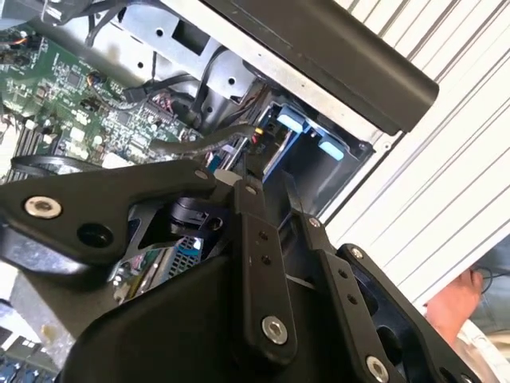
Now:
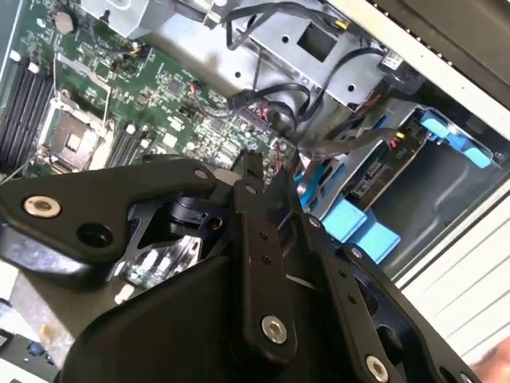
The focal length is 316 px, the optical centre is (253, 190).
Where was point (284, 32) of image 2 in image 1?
[157, 25]
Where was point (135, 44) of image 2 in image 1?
[23, 33]
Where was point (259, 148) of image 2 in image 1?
[169, 139]
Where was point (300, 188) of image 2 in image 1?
hidden
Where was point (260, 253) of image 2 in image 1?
on the gripper
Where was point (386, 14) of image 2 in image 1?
[218, 13]
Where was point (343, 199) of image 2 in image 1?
hidden
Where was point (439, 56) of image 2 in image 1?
[276, 54]
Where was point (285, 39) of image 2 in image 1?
[159, 32]
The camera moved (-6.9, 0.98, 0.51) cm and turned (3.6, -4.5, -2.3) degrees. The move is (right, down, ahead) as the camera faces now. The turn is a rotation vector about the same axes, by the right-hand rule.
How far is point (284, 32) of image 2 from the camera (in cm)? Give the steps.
Same point in image 1: (157, 25)
Lens distortion: small
Without the rotation = (157, 25) rotated by (-3.6, 4.5, 2.3) degrees = (192, 49)
Disparity in x = 192 - 284 = -92 px
Pixels from centre = 192 - 253 = -61 px
Depth = (focal length * move right - pixels from centre * move ahead) / disparity = (316 * (-6.9) - (-61) * 0.51) / (-92) = (-2180.4 - (-31.11)) / (-92) = -2149.29 / (-92) = 23.4 cm
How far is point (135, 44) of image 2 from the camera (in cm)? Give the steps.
Same point in image 1: (23, 33)
Lens distortion: small
Without the rotation = (23, 33) rotated by (-3.6, 4.5, 2.3) degrees = (70, 56)
Disparity in x = 70 - 135 = -65 px
Pixels from centre = 70 - 253 = -183 px
Depth = (focal length * move right - pixels from centre * move ahead) / disparity = (316 * (-6.9) - (-183) * 0.51) / (-65) = (-2180.4 - (-93.33)) / (-65) = -2087.07 / (-65) = 32.1 cm
